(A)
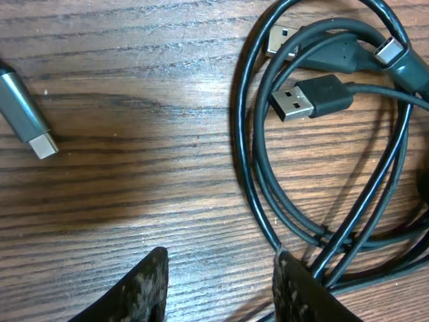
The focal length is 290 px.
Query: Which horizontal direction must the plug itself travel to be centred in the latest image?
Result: left
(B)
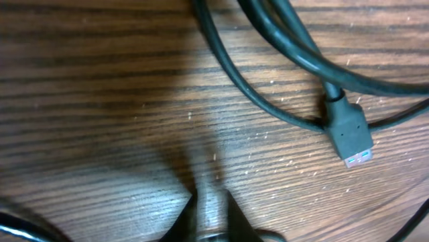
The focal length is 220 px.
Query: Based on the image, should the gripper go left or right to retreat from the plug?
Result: left
